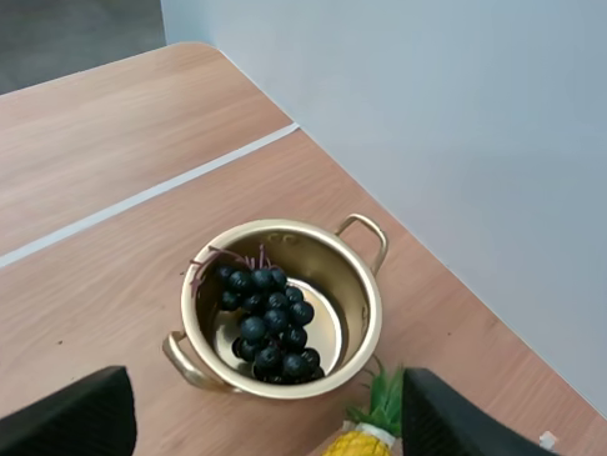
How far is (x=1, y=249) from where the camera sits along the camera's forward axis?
0.467 meters

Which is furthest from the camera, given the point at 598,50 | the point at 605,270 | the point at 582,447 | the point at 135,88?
the point at 135,88

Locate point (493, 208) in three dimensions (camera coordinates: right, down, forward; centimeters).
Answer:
(17.8, -1.9, 44.7)

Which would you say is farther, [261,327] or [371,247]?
[371,247]

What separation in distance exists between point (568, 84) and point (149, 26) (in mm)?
1927

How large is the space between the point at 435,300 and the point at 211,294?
0.774ft

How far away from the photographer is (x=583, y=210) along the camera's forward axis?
1.239 feet

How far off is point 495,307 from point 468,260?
58mm

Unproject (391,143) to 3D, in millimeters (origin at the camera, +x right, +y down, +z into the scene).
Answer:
(94, -90, 518)

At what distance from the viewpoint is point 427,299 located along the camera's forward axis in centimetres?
50.6

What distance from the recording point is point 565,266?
41.4cm

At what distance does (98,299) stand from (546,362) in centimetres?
44.6

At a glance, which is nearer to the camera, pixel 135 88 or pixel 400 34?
pixel 400 34

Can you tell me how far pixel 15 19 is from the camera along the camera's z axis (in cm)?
184.6

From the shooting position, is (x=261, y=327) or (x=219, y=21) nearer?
(x=261, y=327)

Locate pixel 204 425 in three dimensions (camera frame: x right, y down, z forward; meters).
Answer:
(-0.083, 0.165, 0.396)

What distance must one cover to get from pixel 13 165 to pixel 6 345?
8.30 inches

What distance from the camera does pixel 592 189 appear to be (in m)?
0.365

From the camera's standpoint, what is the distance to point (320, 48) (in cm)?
53.9

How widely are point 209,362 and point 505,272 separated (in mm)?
301

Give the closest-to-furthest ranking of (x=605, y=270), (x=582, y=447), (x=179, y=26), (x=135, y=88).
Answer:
1. (x=605, y=270)
2. (x=582, y=447)
3. (x=135, y=88)
4. (x=179, y=26)

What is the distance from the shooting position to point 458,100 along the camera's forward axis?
427 mm

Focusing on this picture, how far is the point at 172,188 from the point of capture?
544mm
